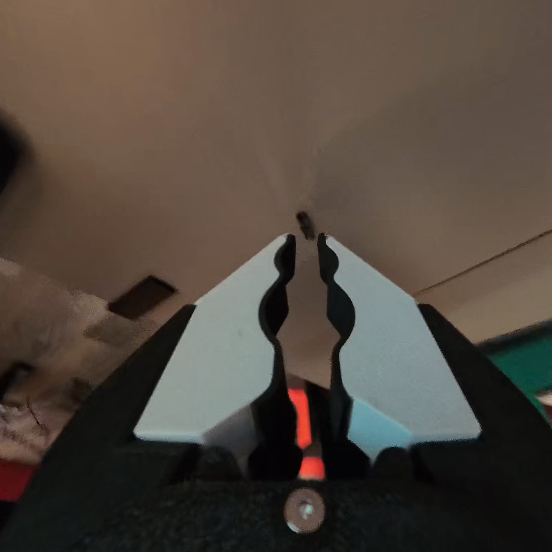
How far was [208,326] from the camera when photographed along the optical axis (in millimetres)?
90

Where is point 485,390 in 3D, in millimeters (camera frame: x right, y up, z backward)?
(44, -24, -67)

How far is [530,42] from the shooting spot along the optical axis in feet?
0.356

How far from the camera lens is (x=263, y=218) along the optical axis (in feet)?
0.562

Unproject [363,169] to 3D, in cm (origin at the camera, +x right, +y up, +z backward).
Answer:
(4.0, 4.7, -14.8)

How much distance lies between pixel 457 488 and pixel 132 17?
147 millimetres

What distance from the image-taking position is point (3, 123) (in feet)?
0.454

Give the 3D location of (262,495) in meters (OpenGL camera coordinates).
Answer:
(-0.001, -0.033, -0.052)

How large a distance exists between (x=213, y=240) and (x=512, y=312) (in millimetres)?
218

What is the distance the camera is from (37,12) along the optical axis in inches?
4.36

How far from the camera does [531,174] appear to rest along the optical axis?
148 millimetres

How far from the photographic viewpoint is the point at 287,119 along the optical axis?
0.436 ft

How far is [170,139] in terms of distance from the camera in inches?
5.53

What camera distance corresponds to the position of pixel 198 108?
0.430 ft
